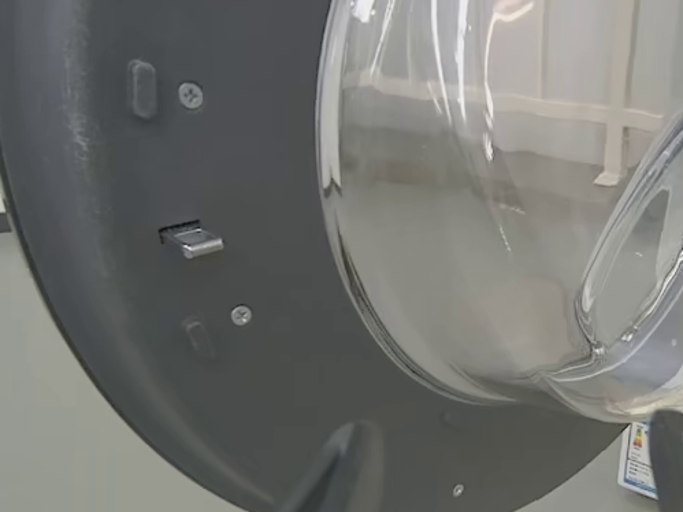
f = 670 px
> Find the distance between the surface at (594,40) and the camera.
Approx. 26.9 centimetres.
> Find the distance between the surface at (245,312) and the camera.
Approx. 24.4 centimetres.
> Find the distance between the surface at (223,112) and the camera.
Approx. 22.1 centimetres.
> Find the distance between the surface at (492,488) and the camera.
Approx. 36.8 centimetres.
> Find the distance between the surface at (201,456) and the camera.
Approx. 25.7 centimetres.
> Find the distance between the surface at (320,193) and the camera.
Approx. 24.9 centimetres.
